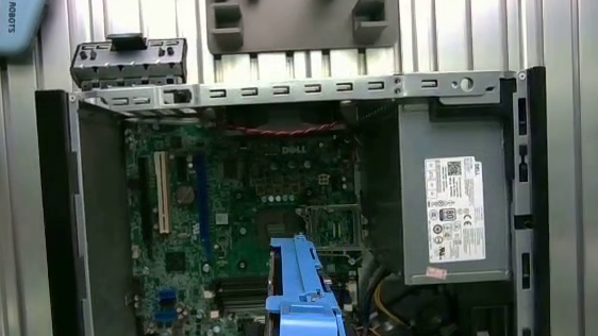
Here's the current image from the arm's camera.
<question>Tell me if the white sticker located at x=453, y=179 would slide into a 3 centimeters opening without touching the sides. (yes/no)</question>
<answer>no</answer>
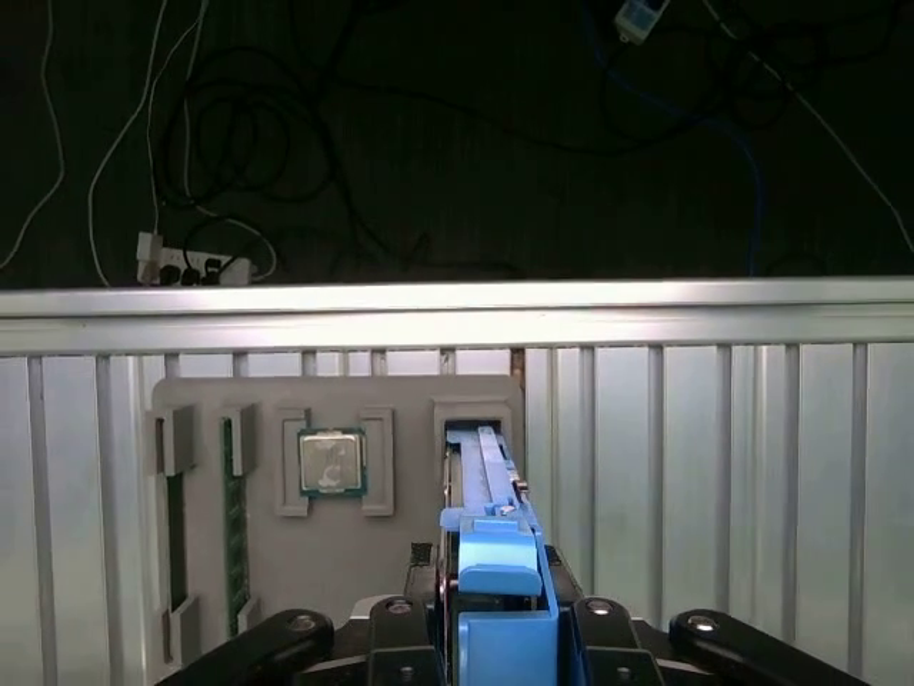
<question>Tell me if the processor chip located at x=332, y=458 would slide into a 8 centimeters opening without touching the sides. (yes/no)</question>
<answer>yes</answer>
